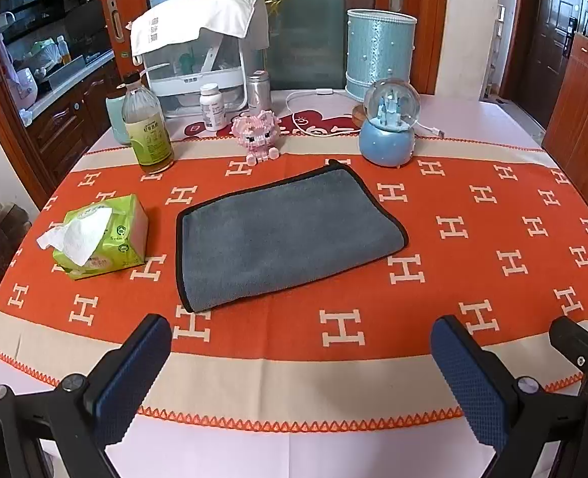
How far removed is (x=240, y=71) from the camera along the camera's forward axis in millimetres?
607

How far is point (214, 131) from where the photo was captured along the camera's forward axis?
0.636 m

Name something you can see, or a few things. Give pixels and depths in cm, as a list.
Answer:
- blue snow globe (388, 125): 48.0 cm
- green label (147, 125): 46.8 cm
- green tissue pack (108, 237): 35.9 cm
- pale blue cylinder (380, 54): 47.7 cm
- towel (284, 235): 40.5 cm
- small pink toy pig (257, 135): 51.1 cm

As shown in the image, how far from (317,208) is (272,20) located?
22.85 inches

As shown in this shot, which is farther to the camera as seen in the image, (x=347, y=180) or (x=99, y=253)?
(x=347, y=180)

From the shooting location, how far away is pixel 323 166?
1.632ft

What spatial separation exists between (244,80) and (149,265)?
0.462m

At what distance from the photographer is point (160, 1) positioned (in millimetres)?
595

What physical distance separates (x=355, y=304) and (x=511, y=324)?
0.209m

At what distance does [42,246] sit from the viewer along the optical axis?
332 mm

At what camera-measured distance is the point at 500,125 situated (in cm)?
64.3

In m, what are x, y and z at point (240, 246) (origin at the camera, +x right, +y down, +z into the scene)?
(-0.068, 0.009, 0.394)

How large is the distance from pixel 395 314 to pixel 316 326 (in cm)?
9.3

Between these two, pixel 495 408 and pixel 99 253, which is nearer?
pixel 495 408

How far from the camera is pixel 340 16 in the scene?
66.4 cm

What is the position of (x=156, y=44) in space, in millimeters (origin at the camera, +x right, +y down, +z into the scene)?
(-302, -421, 529)

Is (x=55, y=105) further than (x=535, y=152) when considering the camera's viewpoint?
Yes

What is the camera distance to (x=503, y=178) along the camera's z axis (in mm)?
496
